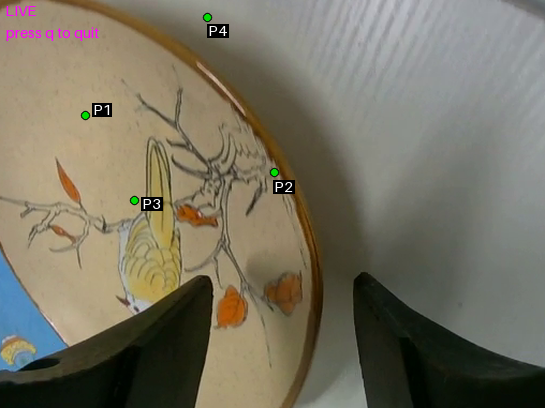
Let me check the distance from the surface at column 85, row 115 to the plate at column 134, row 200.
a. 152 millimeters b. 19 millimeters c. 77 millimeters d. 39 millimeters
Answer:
d
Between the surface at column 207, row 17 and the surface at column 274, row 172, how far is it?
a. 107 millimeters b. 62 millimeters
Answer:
b
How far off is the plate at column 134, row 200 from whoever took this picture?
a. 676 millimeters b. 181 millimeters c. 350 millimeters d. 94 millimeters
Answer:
b
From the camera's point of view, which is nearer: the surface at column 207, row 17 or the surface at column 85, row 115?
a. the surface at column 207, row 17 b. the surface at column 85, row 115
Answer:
a
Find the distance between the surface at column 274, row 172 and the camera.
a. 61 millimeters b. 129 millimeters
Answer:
b
